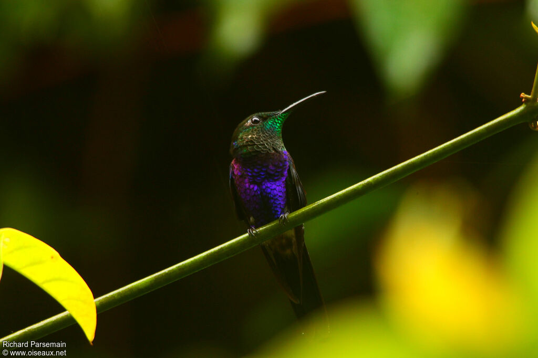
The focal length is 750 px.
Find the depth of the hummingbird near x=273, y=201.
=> 32 cm
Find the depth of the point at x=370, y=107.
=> 42 cm
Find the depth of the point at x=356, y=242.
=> 40 cm
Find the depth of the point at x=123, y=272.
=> 42 cm
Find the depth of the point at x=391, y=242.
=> 37 cm
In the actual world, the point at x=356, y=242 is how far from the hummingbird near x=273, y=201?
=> 9 cm
